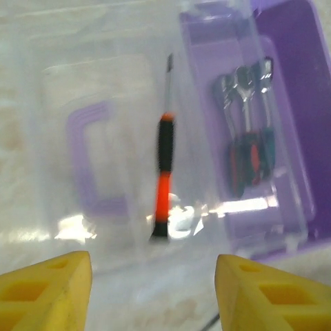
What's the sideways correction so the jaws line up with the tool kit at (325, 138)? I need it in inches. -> 7.6 inches right.
